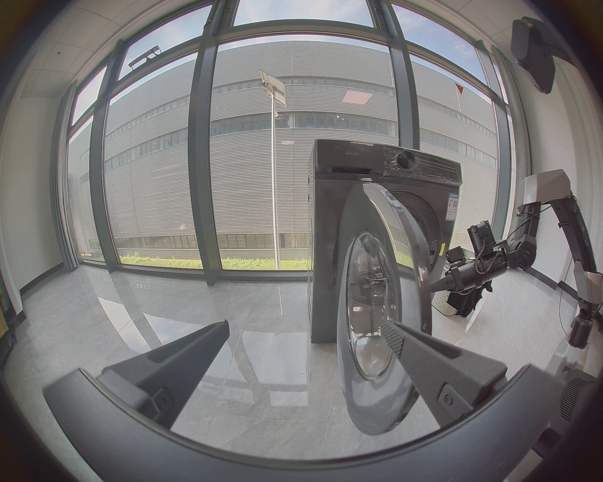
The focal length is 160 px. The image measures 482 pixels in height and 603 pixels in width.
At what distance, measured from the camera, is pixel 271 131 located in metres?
0.98

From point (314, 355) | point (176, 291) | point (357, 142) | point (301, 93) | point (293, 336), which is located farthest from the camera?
point (176, 291)

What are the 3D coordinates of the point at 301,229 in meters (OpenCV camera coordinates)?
(0.000, -0.084, 1.193)

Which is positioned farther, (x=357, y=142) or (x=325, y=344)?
(x=325, y=344)

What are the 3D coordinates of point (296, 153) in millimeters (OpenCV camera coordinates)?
(-30, -595, 1031)

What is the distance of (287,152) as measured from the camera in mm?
1030

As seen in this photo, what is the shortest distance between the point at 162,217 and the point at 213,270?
26.59 inches

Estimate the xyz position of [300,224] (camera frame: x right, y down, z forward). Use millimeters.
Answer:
(-7, -117, 1182)

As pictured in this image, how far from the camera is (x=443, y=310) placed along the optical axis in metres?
0.75

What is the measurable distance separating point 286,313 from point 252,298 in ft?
0.89

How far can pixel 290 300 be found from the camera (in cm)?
102.7

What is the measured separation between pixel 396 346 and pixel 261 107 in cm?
134.5

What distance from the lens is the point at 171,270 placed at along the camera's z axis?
50.10 inches

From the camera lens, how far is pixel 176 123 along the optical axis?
0.91m

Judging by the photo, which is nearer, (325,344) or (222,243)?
(325,344)

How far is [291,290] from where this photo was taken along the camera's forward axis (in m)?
1.14

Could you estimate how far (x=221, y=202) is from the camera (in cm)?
112.7

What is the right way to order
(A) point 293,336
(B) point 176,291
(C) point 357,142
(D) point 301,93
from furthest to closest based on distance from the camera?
1. (B) point 176,291
2. (D) point 301,93
3. (A) point 293,336
4. (C) point 357,142

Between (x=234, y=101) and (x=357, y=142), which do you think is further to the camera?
(x=234, y=101)

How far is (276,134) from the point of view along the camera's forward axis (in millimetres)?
990

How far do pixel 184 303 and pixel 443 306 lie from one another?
167.6 centimetres

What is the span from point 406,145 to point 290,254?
3.882 feet

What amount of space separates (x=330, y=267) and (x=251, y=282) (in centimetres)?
87.4
